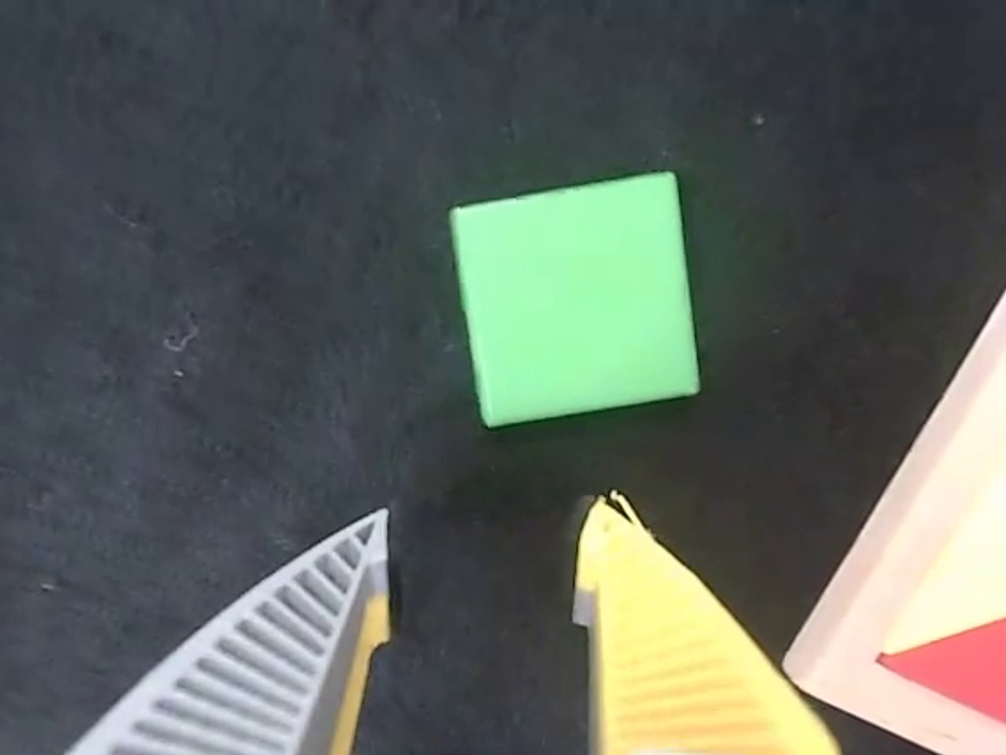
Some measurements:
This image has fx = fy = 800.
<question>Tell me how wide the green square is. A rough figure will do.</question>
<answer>0.03 m</answer>
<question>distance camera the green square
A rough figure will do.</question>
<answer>0.13 m</answer>
